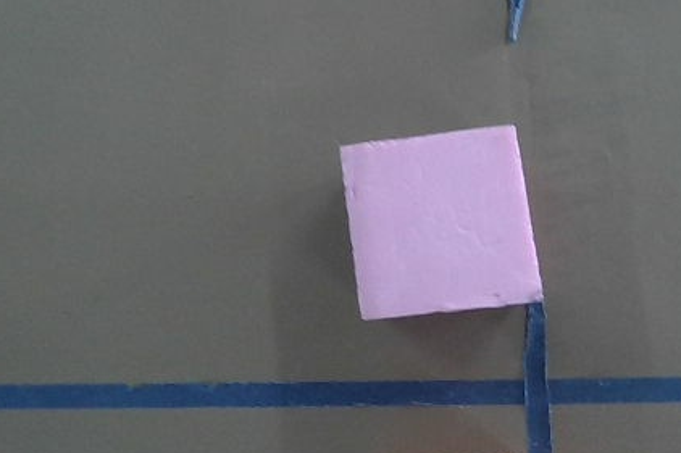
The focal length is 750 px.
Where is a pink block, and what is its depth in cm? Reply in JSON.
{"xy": [442, 236], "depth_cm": 27.5}
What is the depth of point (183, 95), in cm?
34.8
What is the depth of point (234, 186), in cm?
34.1
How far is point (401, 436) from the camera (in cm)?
31.9
